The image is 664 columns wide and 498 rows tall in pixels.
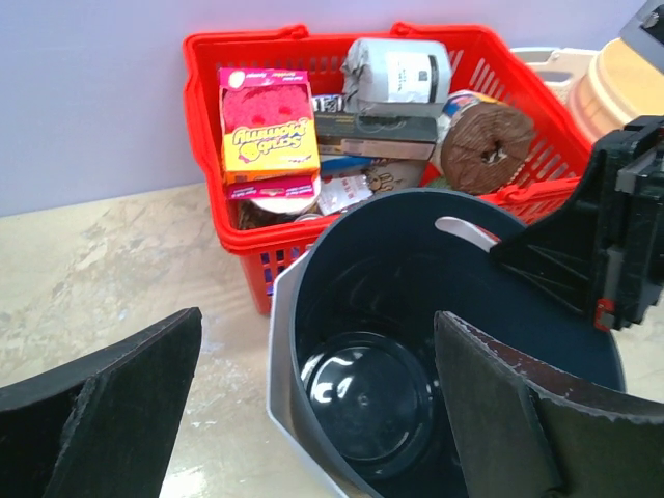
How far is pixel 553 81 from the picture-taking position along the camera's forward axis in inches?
28.30

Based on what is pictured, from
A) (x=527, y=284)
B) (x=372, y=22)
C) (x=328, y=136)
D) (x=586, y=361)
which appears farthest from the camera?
(x=372, y=22)

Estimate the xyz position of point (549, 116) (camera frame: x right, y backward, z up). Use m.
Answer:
(0.271, -0.516, 0.175)

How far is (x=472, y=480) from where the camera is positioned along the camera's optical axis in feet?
0.351

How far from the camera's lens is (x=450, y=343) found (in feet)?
0.416

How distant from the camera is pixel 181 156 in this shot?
0.618m

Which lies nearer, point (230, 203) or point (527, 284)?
point (527, 284)

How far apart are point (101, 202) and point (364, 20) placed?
479 millimetres

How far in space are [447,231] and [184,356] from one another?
22.0 centimetres

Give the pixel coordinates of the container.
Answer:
(285, 342)

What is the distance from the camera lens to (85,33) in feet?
1.472

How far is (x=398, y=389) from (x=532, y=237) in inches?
8.41

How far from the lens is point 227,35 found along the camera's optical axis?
49.5 cm

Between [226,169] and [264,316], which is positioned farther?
[264,316]

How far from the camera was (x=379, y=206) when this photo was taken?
26.6 cm

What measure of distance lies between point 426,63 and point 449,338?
47.6 centimetres

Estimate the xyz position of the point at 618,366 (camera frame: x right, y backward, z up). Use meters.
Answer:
(0.161, -0.230, -0.066)

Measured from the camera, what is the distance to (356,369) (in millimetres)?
404
